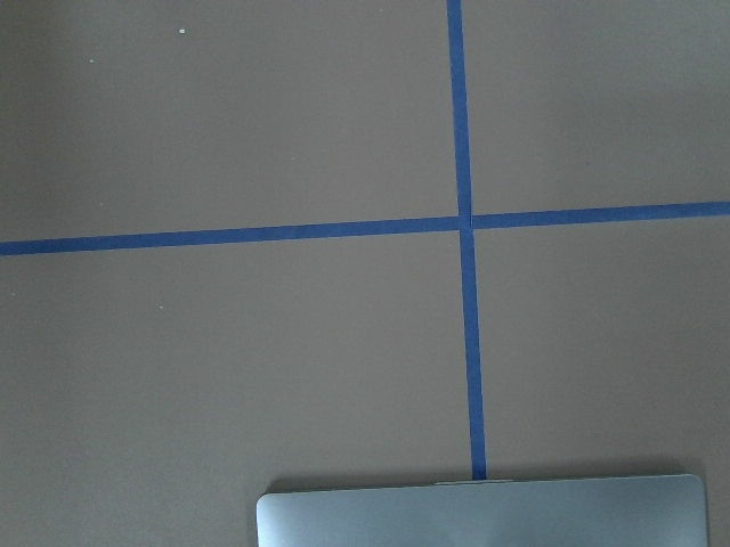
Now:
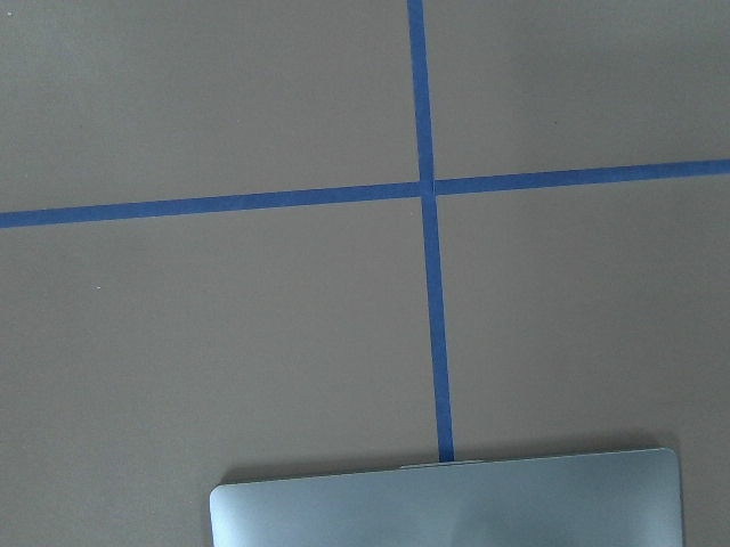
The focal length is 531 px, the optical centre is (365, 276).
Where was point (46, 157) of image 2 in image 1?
[119, 188]
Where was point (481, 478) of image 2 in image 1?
[513, 497]
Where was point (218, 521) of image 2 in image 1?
[263, 528]
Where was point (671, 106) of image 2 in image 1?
[697, 149]
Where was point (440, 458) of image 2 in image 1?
[473, 476]
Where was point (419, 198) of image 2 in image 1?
[457, 232]
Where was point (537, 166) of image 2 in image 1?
[569, 204]
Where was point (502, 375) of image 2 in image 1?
[533, 399]
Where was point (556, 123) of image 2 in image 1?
[587, 164]
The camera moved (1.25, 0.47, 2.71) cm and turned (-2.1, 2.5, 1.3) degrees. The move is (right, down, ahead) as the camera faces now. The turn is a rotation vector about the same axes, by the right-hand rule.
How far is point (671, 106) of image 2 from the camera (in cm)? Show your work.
Same point in image 1: (697, 149)
Lens distortion: small
With the camera's turn undone = (697, 149) rotated by (2.1, -2.5, -1.3) degrees = (665, 125)
Shift in y = 125 − 106 = 19 px
Pixels from centre = 125 − 276 = -151 px
Depth = (focal length × move down − pixels from centre × move ahead) / shift = (531 × 0.47 − (-151) × 2.71) / 19 = (249.57 − (-409.21)) / 19 = 658.78 / 19 = 34.7 cm
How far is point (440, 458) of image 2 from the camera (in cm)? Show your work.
Same point in image 1: (473, 476)
Lens distortion: small
With the camera's turn undone = (473, 476) rotated by (2.1, -2.5, -1.3) degrees = (452, 450)
Shift in x = 452 − 440 = 12 px
Pixels from centre = 452 − 365 = 87 px
Depth = (focal length × move right − pixels from centre × move ahead) / shift = (531 × 1.25 − 87 × 2.71) / 12 = (663.75 − 235.77) / 12 = 427.98 / 12 = 35.7 cm
